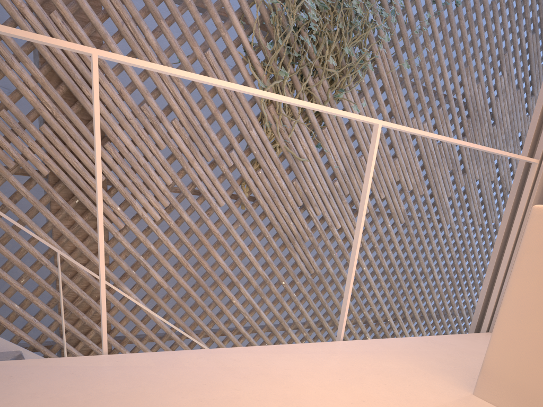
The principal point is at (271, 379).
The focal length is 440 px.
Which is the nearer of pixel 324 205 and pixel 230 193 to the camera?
pixel 230 193

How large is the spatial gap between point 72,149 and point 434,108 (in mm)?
2290

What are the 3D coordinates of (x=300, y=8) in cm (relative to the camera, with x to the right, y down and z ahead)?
(15, -185, 218)

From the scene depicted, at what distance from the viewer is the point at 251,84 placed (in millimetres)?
2124

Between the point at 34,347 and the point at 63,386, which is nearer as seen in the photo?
the point at 63,386

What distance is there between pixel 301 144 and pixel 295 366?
1.98 m

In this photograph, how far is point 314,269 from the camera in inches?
110

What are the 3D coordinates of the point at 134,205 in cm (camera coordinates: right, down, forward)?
(-64, -81, 203)

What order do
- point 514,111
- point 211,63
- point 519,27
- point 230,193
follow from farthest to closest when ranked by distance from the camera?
point 514,111 > point 519,27 > point 230,193 > point 211,63

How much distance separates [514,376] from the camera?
2.54 ft

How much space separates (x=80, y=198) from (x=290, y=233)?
116 cm

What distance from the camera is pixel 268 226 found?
255 centimetres

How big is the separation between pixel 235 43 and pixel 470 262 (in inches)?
100

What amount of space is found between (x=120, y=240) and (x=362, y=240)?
63.1 inches

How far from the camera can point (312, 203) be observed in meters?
2.59

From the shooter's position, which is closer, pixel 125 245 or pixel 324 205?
pixel 125 245

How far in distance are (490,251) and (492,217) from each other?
11.7 inches

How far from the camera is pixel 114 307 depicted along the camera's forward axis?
87.5 inches

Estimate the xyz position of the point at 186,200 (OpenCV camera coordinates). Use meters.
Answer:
(-0.69, -1.46, 3.58)

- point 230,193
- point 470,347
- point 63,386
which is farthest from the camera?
point 230,193

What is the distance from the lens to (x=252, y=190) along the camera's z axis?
234 centimetres

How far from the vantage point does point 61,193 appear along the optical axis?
1.93 meters

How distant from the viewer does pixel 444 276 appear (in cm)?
357
